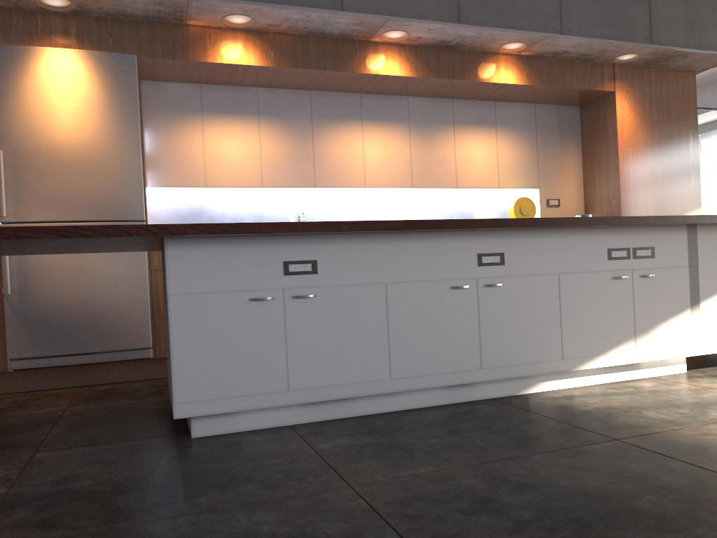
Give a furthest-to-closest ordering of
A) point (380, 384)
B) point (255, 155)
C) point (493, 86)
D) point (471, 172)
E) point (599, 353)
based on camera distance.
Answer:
point (471, 172) > point (493, 86) > point (255, 155) > point (599, 353) > point (380, 384)

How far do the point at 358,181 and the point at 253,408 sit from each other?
133 inches

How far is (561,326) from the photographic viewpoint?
347cm

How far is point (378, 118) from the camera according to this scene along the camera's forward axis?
5929 mm

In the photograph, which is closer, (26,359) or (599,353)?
(599,353)

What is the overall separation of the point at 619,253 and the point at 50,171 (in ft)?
12.7

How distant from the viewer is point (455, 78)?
18.4ft

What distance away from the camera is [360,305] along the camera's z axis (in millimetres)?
3053

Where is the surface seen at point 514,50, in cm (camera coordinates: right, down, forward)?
(119, -214, 571)

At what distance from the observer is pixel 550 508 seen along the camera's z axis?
1.78 m

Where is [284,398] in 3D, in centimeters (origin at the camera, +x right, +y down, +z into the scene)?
(-47, 55, 292)

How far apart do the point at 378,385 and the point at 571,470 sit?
119cm

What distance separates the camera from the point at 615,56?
19.8ft

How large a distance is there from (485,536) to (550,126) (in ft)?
18.8

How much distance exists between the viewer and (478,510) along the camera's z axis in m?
1.80

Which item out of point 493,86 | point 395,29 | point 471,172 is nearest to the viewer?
point 395,29

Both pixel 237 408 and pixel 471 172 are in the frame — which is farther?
pixel 471 172

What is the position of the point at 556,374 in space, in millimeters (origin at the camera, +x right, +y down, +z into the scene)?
(974, 522, 3522)

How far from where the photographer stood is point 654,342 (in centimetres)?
370

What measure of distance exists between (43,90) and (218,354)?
2841 mm

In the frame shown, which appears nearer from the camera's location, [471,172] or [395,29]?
[395,29]

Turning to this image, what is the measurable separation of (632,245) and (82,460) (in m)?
3.06

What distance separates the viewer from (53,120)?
14.5 feet
